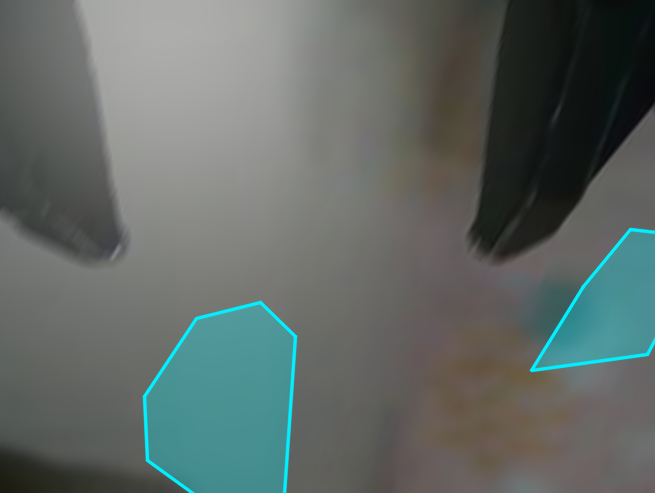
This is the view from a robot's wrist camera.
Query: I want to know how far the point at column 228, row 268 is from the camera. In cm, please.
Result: approximately 35.3 centimetres
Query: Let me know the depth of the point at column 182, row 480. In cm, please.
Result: approximately 39.4 centimetres
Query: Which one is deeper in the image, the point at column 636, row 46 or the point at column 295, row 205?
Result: the point at column 295, row 205
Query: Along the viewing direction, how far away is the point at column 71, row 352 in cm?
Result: approximately 36.1 centimetres
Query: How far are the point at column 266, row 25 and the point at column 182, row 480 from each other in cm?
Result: approximately 22.6 centimetres
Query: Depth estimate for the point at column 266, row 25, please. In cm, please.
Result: approximately 31.7 centimetres
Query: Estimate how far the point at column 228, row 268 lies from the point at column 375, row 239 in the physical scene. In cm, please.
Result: approximately 6.7 centimetres
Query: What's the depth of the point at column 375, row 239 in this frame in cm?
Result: approximately 35.4 centimetres
